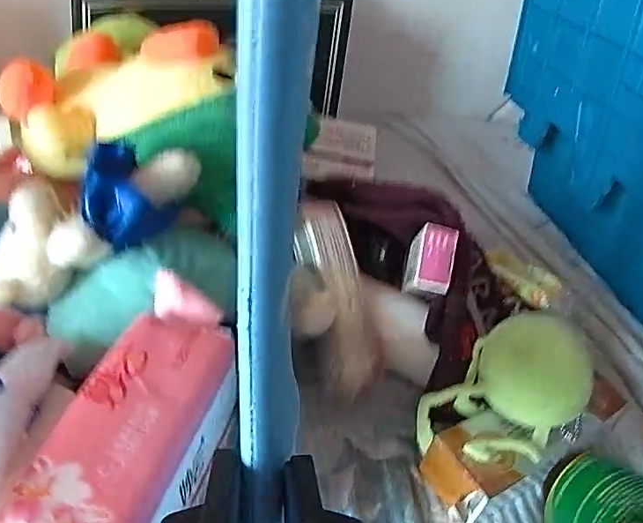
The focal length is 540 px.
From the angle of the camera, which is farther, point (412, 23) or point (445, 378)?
point (412, 23)

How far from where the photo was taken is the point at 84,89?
0.919 feet

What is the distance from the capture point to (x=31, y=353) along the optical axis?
7.93 inches

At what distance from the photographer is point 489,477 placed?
24.0 cm

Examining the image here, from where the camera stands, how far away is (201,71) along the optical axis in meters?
0.268

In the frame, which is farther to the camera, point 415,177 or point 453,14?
point 453,14

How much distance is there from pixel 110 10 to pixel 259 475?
1.537 feet

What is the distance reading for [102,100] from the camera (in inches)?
10.65

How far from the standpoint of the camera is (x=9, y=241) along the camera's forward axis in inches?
8.56

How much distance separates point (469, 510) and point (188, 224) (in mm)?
200

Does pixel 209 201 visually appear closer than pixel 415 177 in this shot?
Yes

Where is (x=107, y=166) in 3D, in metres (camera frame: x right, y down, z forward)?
(-0.087, -0.041, 0.208)

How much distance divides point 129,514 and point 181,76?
213mm

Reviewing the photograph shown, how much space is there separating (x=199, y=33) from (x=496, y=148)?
0.534 meters

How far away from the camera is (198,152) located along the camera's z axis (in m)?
0.255

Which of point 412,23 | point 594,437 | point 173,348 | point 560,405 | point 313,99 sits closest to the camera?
point 173,348

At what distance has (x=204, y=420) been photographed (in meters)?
0.184

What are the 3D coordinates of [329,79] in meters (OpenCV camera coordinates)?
(0.012, -0.196, 0.563)

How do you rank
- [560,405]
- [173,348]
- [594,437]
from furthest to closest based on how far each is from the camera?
[594,437] → [560,405] → [173,348]

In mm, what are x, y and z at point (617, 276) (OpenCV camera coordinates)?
(261, 6, 425)

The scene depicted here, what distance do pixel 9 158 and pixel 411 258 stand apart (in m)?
0.300

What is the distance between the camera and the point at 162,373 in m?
0.188

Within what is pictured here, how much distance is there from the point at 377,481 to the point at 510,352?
0.095m
